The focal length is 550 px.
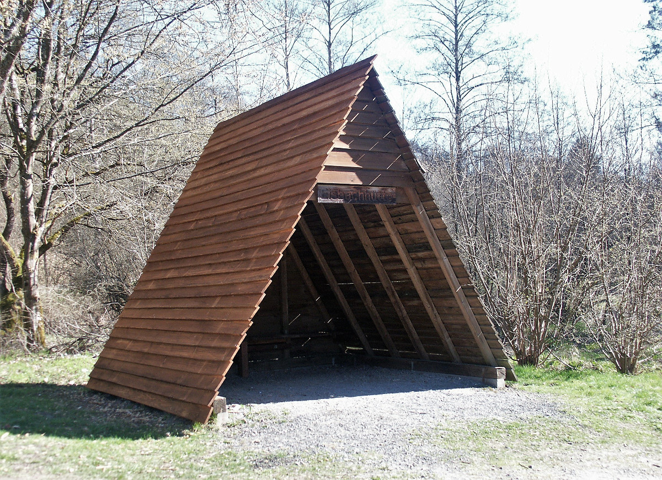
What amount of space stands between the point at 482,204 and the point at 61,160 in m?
7.07

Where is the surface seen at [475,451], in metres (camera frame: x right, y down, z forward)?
(1.18, 1.73, 4.51)

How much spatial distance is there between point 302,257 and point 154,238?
3.20 metres

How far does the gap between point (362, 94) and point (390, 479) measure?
4121 mm

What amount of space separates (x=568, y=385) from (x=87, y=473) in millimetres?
5721

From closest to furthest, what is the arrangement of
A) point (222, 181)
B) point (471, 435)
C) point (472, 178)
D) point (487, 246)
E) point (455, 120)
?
1. point (471, 435)
2. point (222, 181)
3. point (487, 246)
4. point (472, 178)
5. point (455, 120)

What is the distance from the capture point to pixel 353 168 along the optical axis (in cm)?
612

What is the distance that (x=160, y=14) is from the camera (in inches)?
361

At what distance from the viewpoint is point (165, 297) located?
21.1ft

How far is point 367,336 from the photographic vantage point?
906 cm

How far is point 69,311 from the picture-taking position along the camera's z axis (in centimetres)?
1066

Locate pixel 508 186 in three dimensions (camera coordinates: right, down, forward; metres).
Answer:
(2.63, -0.79, 8.19)

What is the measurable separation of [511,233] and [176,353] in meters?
5.19

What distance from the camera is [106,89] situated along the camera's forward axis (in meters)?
9.72

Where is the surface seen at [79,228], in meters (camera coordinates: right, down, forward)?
(-5.85, -0.26, 12.84)

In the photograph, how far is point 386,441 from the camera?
4.82m

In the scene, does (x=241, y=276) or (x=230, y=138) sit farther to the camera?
(x=230, y=138)

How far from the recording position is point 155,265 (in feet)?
23.1

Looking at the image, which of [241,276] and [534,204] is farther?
[534,204]

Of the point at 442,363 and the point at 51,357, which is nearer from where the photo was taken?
the point at 442,363

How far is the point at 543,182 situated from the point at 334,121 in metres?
4.07

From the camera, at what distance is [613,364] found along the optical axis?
28.0ft

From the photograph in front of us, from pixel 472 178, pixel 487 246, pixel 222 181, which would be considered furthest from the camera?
pixel 472 178
